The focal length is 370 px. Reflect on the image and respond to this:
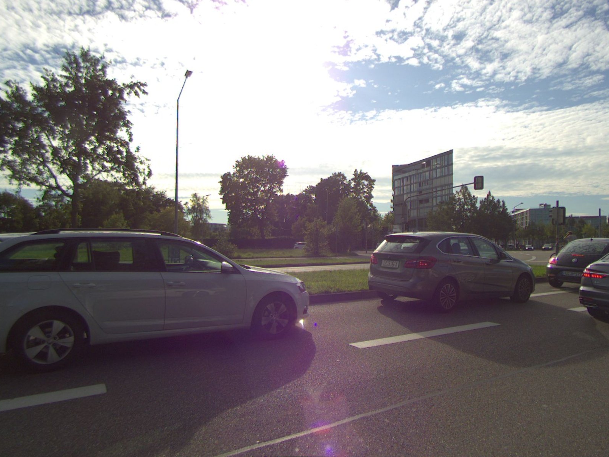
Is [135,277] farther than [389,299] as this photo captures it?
No

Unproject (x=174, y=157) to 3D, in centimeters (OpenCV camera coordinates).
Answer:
(-762, -404, 2200)

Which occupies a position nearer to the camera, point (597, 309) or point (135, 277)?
point (135, 277)

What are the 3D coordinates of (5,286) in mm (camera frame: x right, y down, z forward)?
(-3013, 557, 3726)

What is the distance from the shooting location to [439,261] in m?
7.45

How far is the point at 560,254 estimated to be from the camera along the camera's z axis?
36.3ft

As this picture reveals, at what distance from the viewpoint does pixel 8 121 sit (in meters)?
18.5

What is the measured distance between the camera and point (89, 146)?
68.7 feet

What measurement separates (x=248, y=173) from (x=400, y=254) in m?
73.0

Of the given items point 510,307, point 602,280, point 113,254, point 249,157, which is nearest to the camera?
point 113,254

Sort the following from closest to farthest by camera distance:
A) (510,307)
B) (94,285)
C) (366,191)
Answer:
1. (94,285)
2. (510,307)
3. (366,191)

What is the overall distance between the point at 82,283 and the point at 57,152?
1933cm

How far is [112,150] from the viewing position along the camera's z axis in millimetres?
19799

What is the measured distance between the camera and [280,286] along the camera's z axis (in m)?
5.33

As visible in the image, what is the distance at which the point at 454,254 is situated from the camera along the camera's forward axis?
7576mm

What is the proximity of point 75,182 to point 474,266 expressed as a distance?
19.2 m

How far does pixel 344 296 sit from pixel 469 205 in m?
78.1

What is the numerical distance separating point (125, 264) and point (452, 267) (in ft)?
19.4

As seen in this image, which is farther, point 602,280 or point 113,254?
point 602,280

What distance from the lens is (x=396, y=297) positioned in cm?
865

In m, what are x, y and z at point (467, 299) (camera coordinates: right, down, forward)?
(3.72, 1.55, 8.61)

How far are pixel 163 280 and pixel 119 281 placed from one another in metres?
0.48

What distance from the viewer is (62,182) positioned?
20410 millimetres
